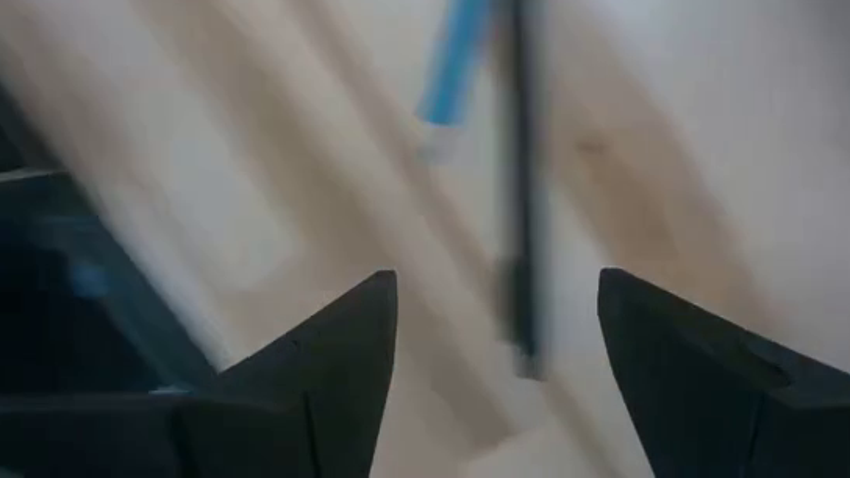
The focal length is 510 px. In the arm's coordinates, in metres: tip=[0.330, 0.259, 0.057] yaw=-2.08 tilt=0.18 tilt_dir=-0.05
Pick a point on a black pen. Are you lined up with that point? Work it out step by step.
Black pen: pixel (522, 150)
Spot straight below the gripper: (496, 213)
Offset right in the picture ≈ 0.008 m
Offset up in the picture ≈ 0.022 m
Picture right, in the arm's axes = (cos(yaw), sin(yaw)) = (cos(-2.08), sin(-2.08)) = (-0.487, -0.873)
Picture up, in the arm's axes = (-sin(yaw), cos(yaw)) = (0.873, -0.487)
Move = offset right * picture right + offset up * picture up = 0.008 * (-0.487, -0.873) + 0.022 * (0.873, -0.487) = (0.015, -0.018) m
New position = tip + move = (0.330, 0.259) + (0.015, -0.018) = (0.345, 0.241) m
Length of the move = sqrt(0.015^2 + (-0.018)^2) = 0.023 m
Lined up (within 0.02 m)? 0.023 >= 0.02, so no
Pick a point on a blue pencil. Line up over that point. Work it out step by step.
Blue pencil: pixel (469, 17)
Spot straight below the gripper: (496, 213)
Offset right in the picture ≈ -0.010 m
Offset up in the picture ≈ 0.065 m
Picture right, in the arm's axes = (cos(yaw), sin(yaw)) = (cos(-2.08), sin(-2.08)) = (-0.487, -0.873)
Picture up, in the arm's axes = (-sin(yaw), cos(yaw)) = (0.873, -0.487)
Move = offset right * picture right + offset up * picture up = -0.010 * (-0.487, -0.873) + 0.065 * (0.873, -0.487) = (0.062, -0.023) m
New position = tip + move = (0.330, 0.259) + (0.062, -0.023) = (0.392, 0.236) m
Length of the move = sqrt(0.062^2 + (-0.023)^2) = 0.066 m
Lined up already (within 0.02 m)? 0.066 >= 0.02, so no
